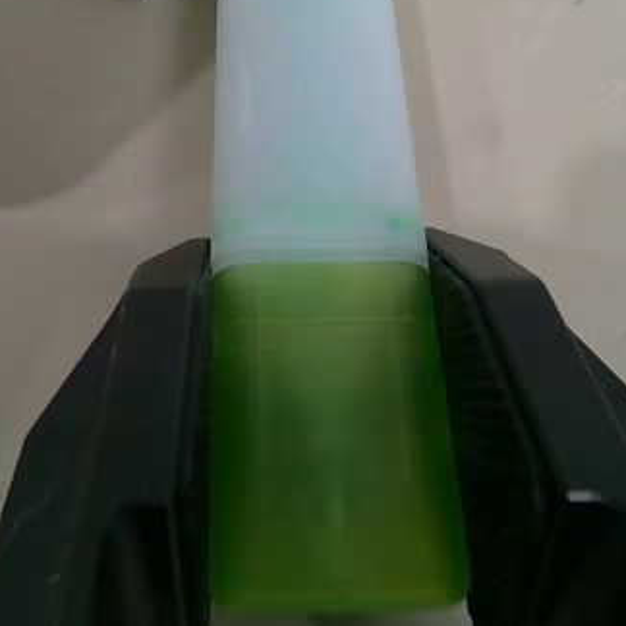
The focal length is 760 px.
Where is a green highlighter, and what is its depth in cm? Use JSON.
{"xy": [335, 516], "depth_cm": 7.5}
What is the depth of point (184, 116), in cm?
12.2
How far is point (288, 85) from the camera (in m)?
0.101
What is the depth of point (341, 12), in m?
0.107
